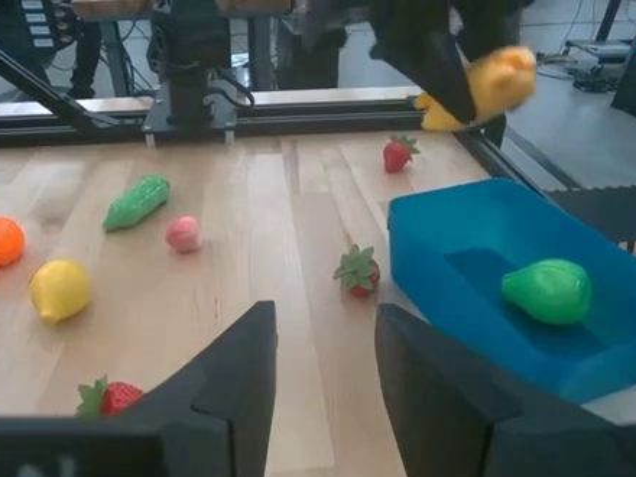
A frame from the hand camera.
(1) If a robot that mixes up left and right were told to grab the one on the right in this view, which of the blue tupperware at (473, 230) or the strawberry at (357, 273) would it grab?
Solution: the strawberry
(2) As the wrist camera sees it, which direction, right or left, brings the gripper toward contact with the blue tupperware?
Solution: right
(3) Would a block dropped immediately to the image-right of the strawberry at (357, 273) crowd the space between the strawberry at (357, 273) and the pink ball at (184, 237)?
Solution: no
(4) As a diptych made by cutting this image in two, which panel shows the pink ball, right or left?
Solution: left
